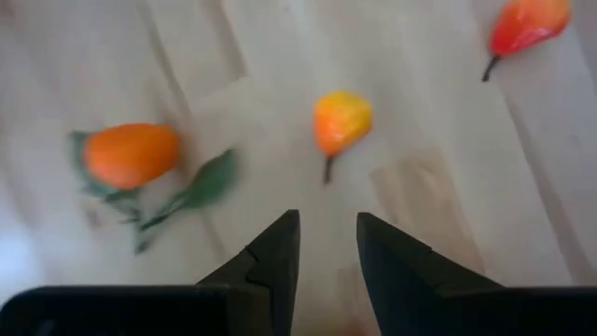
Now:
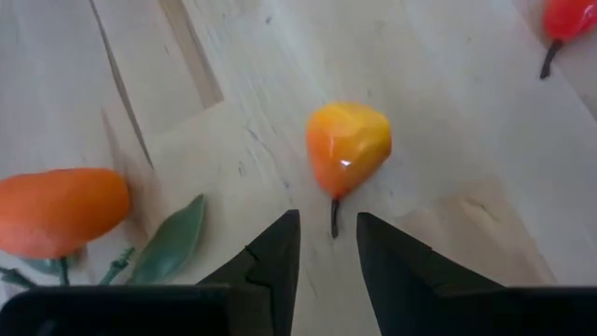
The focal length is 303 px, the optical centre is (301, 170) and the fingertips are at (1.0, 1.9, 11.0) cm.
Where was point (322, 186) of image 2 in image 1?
[321, 148]
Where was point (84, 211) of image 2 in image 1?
[151, 159]
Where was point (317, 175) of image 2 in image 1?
[318, 141]
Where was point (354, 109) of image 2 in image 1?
[348, 99]
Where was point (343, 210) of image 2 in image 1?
[334, 166]
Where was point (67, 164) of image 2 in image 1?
[126, 116]
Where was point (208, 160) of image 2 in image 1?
[237, 121]
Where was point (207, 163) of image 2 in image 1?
[236, 124]
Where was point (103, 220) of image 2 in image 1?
[166, 164]
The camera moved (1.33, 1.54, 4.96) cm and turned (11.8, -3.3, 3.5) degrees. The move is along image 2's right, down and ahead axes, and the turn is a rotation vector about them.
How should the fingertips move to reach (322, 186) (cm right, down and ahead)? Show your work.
In image 1: (321, 148)
Lens distortion: small
With the camera's turn undone = (321, 148) rotated by (-11.8, 3.3, -3.5) degrees = (339, 209)
Disparity in y = 209 - 186 = 23 px
Pixels from centre = 209 - 170 = 39 px
Depth = (focal length * move down - pixels from centre * move ahead) / disparity = (303 * 1.54 - 39 * 4.96) / 23 = (466.62 - 193.44) / 23 = 273.18 / 23 = 11.9 cm
Right of the camera = (x - centre x) * depth / focal length = (322 - 301) * 11.9 / 303 = 0.8 cm
Down from the camera = (y - centre y) * depth / focal length = (186 - 170) * 11.9 / 303 = 0.6 cm
Offset = (right, down, depth) - fingertips = (0.8, 0.6, 11.9) - (1.0, 1.9, 11.0) = (-0.2, -1.3, 0.9) cm
Between the fingers? maybe
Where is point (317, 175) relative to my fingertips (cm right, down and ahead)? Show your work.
In image 1: (318, 141)
Lens distortion: small
With the camera's turn undone = (318, 141) rotated by (-11.8, 3.3, -3.5) degrees = (336, 202)
Disparity in y = 202 - 175 = 27 px
Pixels from centre = 202 - 170 = 32 px
Depth = (focal length * move down - pixels from centre * move ahead) / disparity = (303 * 1.54 - 32 * 4.96) / 27 = (466.62 - 158.72) / 27 = 307.9 / 27 = 11.4 cm
Right of the camera = (x - centre x) * depth / focal length = (317 - 301) * 11.4 / 303 = 0.6 cm
Down from the camera = (y - centre y) * depth / focal length = (175 - 170) * 11.4 / 303 = 0.2 cm
Offset = (right, down, depth) - fingertips = (0.6, 0.2, 11.4) - (1.0, 1.9, 11.0) = (-0.4, -1.7, 0.4) cm
Between the fingers? maybe
